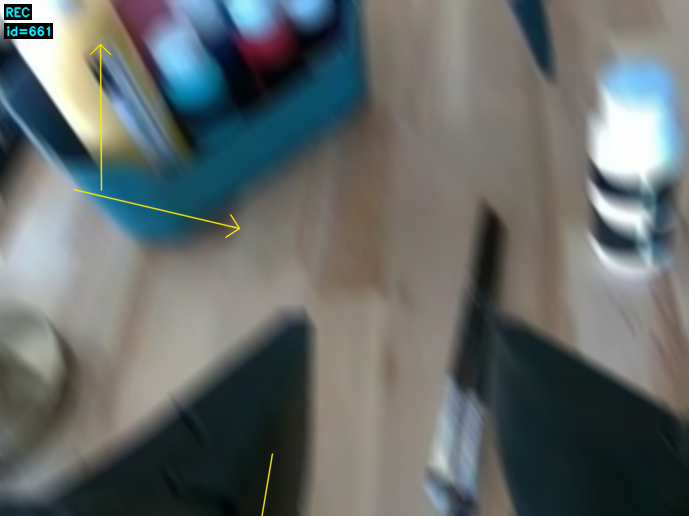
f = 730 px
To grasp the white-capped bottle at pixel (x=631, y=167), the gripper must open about 32 millimeters.
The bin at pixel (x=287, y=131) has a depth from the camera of 426 millimeters.
